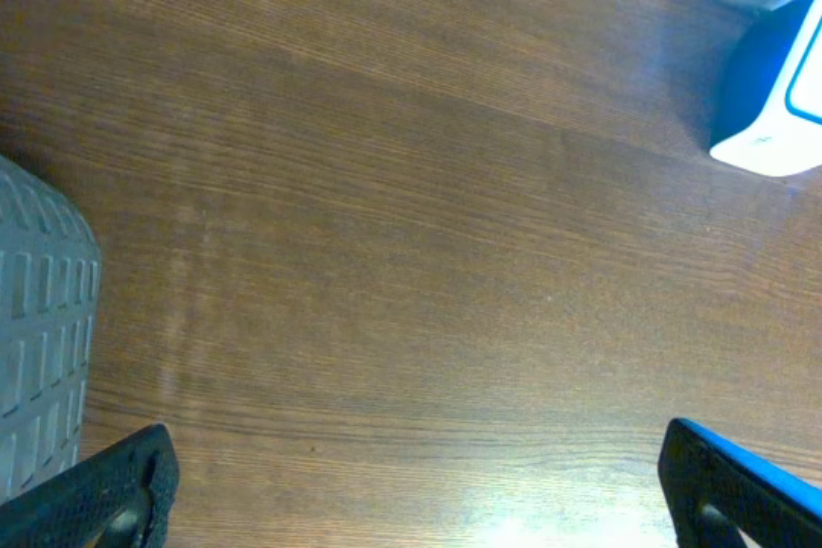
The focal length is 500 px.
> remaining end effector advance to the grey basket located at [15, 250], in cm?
Approx. 10.2 cm.
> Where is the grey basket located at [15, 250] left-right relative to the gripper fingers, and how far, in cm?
Left by 15.6 cm.
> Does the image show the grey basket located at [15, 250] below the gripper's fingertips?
No.
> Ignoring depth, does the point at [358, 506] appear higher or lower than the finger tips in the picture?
Lower.
